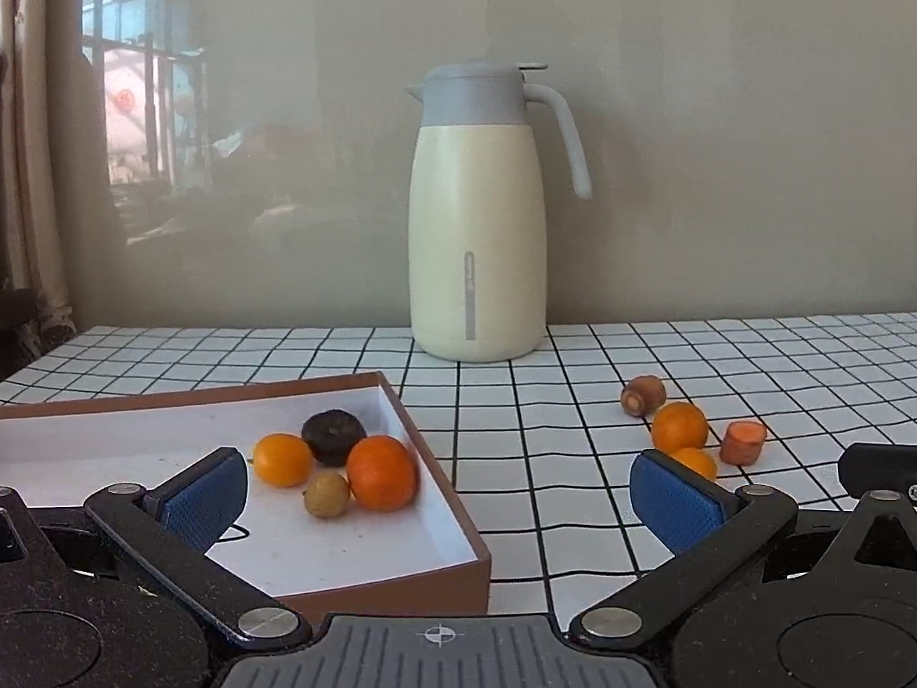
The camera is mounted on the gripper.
Q1. From the camera's view, does putting your hand on the left side of the tall cream thermos jug and pushing move the tall cream thermos jug toward the dark fruit near [330, 434]?
A1. No

Q2. Which of the bigger orange near [382, 476] or the tall cream thermos jug could a straight wire from the camera reach only using the longer length?
A2. The tall cream thermos jug

Q3. If the dark fruit near [330, 434] and the tall cream thermos jug swapped places, which way would the tall cream thermos jug have to move across the image, left or right?
A3. Left

